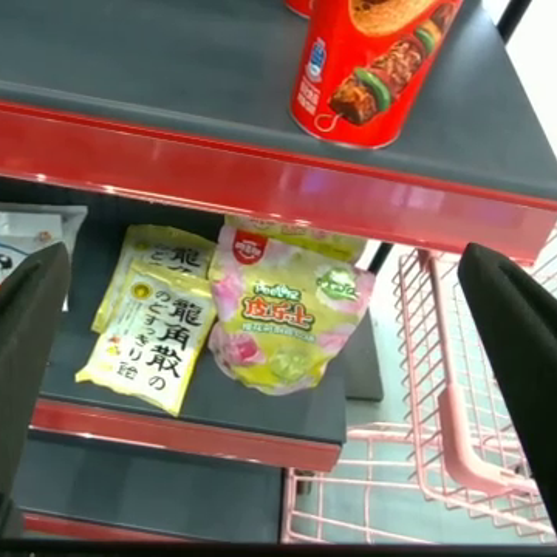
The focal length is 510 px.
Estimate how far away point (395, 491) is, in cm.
106.6
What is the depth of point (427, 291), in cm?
55.9
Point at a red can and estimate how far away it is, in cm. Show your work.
Position in the image: (367, 58)
Edge pixels: (305, 51), (424, 77)
Size in the image = √((424 - 305)² + (77 - 51)²) = 122 px
Actual size ≈ 6.0 cm
Depth = focal length × actual size / size in the image = 510 × 6.0 / 122 = 25.1 cm
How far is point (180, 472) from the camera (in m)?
0.959
